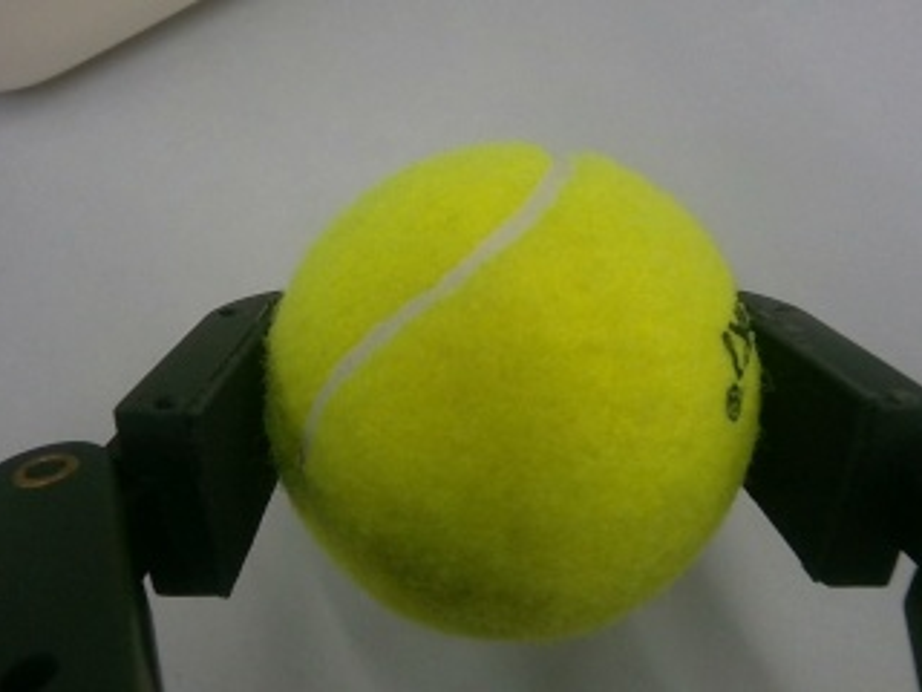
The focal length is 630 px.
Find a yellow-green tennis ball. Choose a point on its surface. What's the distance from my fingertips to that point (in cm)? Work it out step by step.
Where the fingertips would meet: pixel (503, 382), depth ≈ 11.2 cm
Yellow-green tennis ball: pixel (511, 358), depth ≈ 6.8 cm
Ahead = object depth − fingertip depth = 6.8 − 11.2 = -4.4 cm
Right of the fingertips ≈ -0.3 cm
Down from the fingertips ≈ -0.5 cm
Distance = √(ahead² + right² + down²) = √((-4.4)² + (-0.3)² + (-0.5)²) = 4.4 cm
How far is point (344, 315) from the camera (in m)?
0.075
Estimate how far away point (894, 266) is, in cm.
13.3
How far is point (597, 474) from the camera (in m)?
0.068
